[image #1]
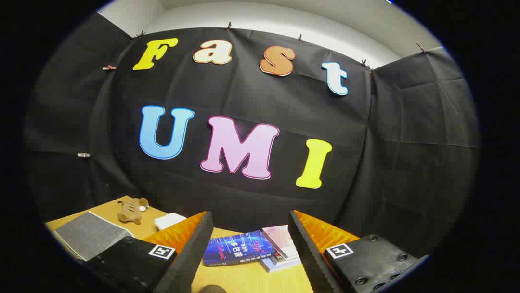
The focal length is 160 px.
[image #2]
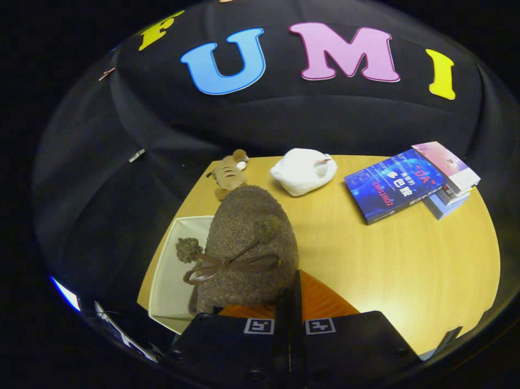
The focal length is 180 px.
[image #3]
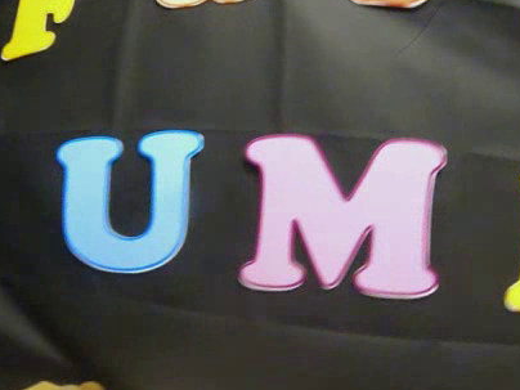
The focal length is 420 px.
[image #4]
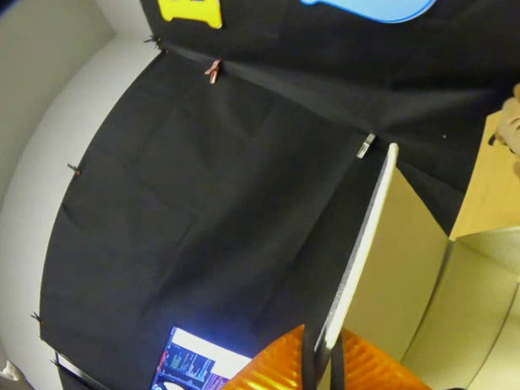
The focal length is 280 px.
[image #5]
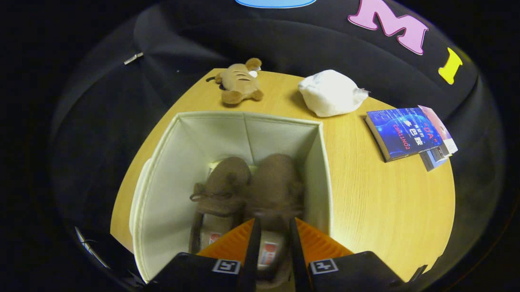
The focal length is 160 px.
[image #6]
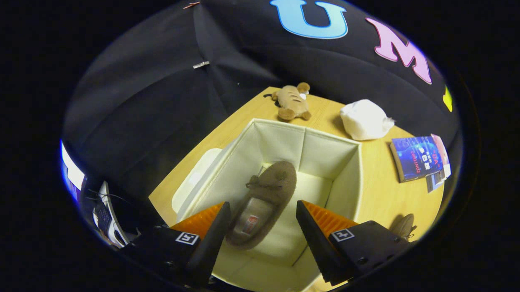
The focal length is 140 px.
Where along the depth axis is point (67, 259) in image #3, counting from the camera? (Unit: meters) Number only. 0.867
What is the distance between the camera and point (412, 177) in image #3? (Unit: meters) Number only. 0.714
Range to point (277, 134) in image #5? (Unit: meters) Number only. 0.199
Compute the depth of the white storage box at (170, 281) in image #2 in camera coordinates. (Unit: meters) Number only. 0.297
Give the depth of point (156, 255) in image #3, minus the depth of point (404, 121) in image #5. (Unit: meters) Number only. 0.495
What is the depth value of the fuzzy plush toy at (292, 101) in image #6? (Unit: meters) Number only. 0.450
